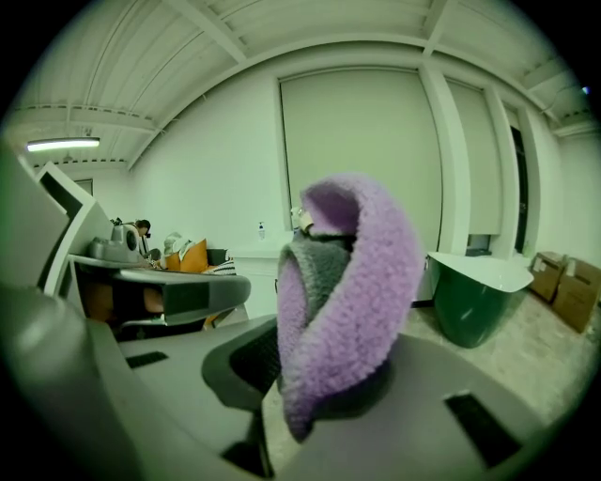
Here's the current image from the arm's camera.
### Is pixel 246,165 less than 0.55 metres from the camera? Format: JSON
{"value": false}

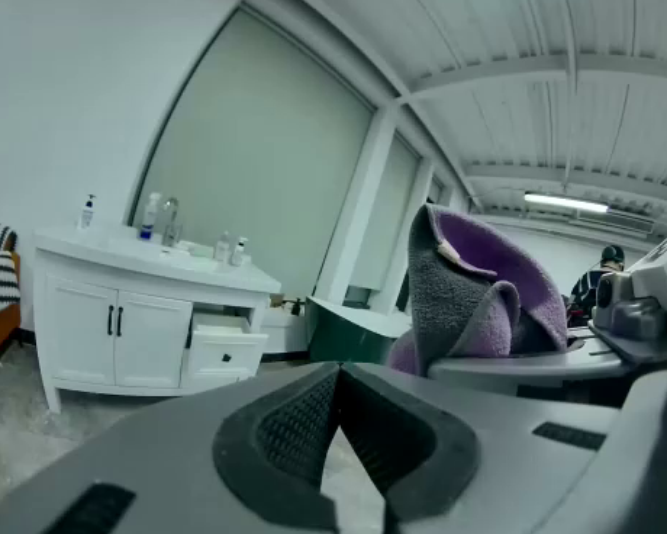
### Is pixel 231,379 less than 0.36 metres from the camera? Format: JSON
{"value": false}

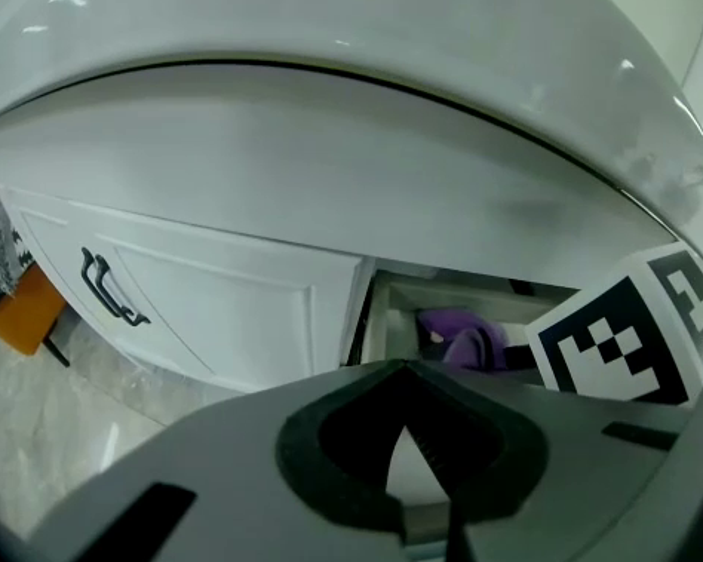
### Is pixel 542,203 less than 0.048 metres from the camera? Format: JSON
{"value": false}

